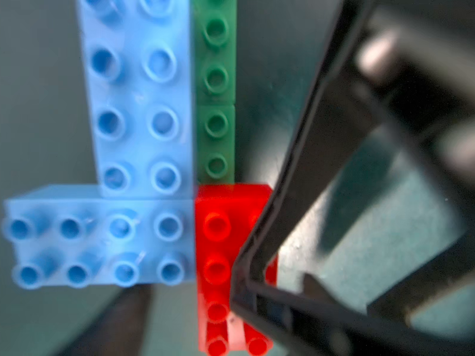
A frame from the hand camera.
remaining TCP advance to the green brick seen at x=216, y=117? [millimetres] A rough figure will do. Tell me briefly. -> Approximately 24 millimetres.
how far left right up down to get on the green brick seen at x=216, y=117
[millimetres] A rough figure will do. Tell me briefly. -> 5 millimetres left and 69 millimetres up.
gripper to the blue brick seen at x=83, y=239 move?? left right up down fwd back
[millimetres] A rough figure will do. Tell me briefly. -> Estimate: 54 millimetres left, 33 millimetres up and 6 millimetres back.
